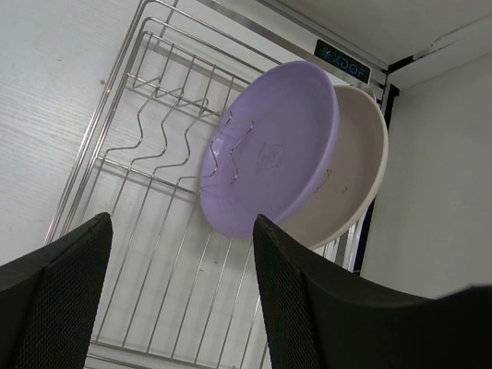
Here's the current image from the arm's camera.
1. Tell me, which is farther from the gripper's fingertips: the dish rack at column 169, row 259 or the purple plate at column 270, row 144?
dish rack
2. As the image shows it, is the cream plate at column 359, row 163 left or right of the purple plate at column 270, row 144?
right
